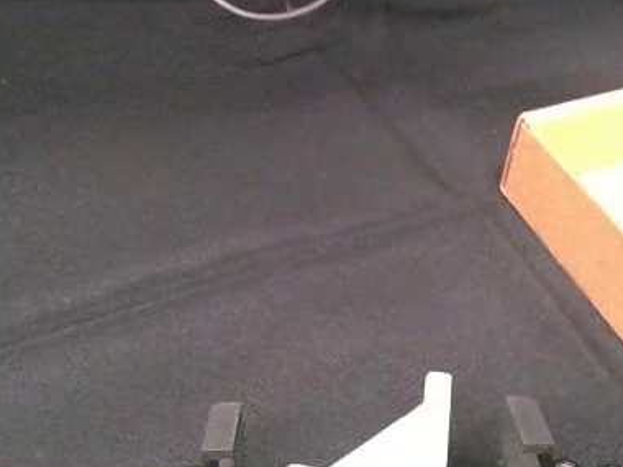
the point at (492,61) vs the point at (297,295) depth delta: 4.2 inches
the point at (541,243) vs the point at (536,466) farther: The point at (541,243)
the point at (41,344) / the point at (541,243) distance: 7.5 inches
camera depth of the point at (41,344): 8.8 inches
